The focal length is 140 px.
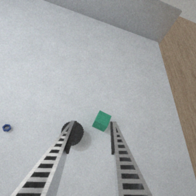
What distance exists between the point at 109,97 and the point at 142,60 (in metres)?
0.27

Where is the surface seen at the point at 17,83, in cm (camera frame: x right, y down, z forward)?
(-19.7, -3.6, 35.5)

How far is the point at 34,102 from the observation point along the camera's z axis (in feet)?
1.11

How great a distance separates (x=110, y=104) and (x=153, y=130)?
0.14 m

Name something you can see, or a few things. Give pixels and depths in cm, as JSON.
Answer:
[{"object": "nut", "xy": [6, 126], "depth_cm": 29.1}, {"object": "cube", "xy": [102, 121], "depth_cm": 32.0}]

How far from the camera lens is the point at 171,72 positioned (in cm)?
217.5

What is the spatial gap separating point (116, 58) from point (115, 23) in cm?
24.1

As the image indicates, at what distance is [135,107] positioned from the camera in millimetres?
412

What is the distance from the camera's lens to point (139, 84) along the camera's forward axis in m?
0.47

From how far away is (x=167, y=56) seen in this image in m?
2.43

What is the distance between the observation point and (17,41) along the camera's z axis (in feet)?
1.44

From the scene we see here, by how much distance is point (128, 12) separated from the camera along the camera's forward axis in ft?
2.01

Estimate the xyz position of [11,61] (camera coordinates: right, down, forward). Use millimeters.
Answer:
(-230, -99, 389)

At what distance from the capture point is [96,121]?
1.039 ft
